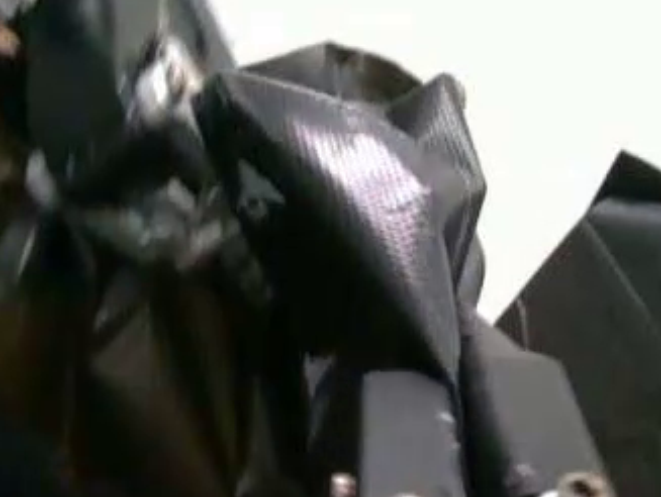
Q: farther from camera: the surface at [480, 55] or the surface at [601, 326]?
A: the surface at [480, 55]
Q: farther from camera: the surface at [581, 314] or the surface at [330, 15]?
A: the surface at [330, 15]
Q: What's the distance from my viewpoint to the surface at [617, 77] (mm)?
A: 467 mm
